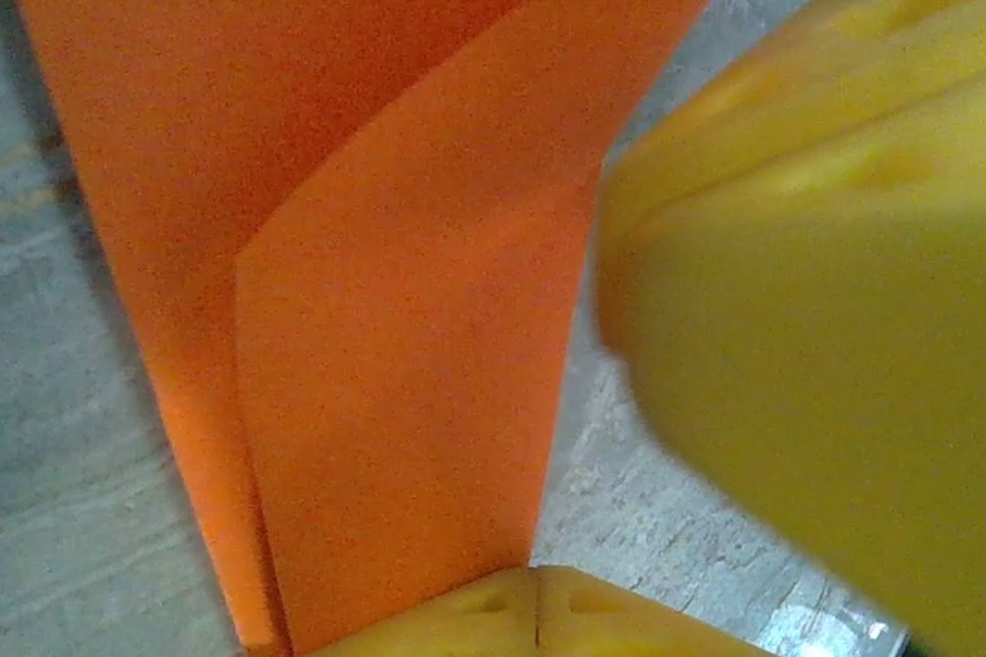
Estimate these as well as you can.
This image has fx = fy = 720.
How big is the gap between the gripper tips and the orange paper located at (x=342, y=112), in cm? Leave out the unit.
6.5
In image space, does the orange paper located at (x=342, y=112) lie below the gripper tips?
no
